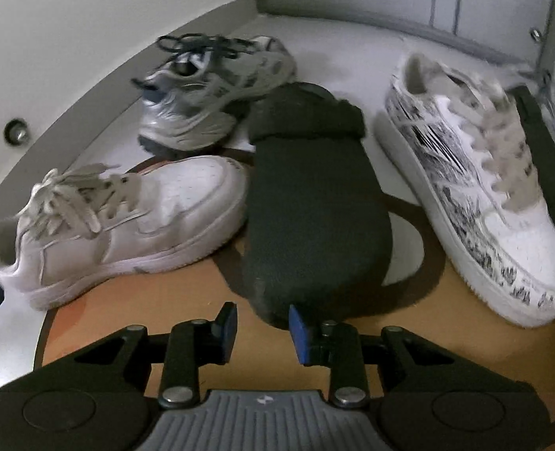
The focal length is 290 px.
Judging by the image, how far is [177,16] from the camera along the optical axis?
0.459 m

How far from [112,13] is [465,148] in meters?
0.555

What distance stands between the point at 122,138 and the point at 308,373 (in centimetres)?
39.5

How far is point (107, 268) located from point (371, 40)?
1.862ft

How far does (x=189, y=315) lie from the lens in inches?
8.68

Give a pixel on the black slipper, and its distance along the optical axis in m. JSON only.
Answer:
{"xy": [309, 218], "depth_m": 0.182}

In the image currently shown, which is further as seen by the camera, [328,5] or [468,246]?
[328,5]

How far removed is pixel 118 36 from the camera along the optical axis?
1.253ft

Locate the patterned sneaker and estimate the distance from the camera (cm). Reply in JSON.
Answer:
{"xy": [478, 194], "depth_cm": 18.1}

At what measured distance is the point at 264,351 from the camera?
0.198 m

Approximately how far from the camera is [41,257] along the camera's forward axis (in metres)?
0.173

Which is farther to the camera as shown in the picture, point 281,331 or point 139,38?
point 139,38

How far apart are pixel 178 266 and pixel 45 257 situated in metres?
0.117

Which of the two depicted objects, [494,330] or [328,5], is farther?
[328,5]

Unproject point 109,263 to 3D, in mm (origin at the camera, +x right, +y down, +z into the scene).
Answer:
(-140, 31, 214)

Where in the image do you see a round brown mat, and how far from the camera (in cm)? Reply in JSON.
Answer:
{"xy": [198, 288], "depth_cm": 23.3}

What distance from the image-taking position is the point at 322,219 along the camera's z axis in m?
0.181

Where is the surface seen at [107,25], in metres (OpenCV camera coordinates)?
(-0.288, -0.356, 0.352)

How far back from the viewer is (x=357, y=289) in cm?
17.1

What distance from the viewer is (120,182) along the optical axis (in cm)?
21.3
